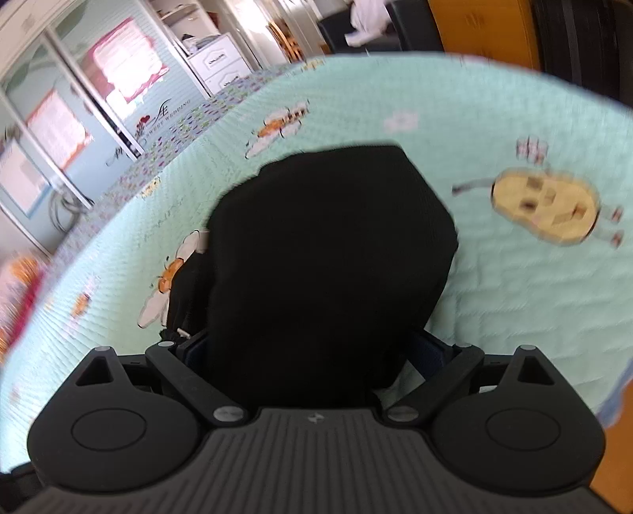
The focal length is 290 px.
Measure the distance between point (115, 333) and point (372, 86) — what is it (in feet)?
1.918

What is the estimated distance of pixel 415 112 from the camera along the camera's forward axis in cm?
33.9

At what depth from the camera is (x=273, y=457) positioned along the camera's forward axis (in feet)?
0.148

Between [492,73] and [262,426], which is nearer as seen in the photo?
[262,426]

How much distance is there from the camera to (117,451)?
38 millimetres

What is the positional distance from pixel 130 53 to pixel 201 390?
8.305ft

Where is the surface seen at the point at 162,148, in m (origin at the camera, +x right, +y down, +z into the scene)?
(-0.699, -0.496, 1.132)

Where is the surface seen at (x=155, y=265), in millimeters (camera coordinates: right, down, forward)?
(-239, 10, 388)

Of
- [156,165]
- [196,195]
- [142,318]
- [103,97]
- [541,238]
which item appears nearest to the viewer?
[541,238]

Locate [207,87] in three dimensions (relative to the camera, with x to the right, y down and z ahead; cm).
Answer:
(-86.9, -134.0, 191.9)

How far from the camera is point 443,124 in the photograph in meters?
0.295

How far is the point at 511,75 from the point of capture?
11.67 inches

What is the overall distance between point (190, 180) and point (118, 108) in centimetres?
195.8

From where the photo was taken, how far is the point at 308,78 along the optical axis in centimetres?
73.3

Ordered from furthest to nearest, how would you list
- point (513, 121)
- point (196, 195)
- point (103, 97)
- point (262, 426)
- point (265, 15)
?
1. point (265, 15)
2. point (103, 97)
3. point (196, 195)
4. point (513, 121)
5. point (262, 426)

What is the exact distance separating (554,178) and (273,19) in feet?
11.162

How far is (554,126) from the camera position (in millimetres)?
210

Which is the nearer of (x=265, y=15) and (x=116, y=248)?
(x=116, y=248)

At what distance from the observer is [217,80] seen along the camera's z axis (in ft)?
6.310

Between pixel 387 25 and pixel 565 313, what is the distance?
1.591 metres

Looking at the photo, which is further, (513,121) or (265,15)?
(265,15)

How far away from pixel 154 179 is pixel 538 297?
0.952 m

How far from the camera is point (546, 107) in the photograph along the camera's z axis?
230mm
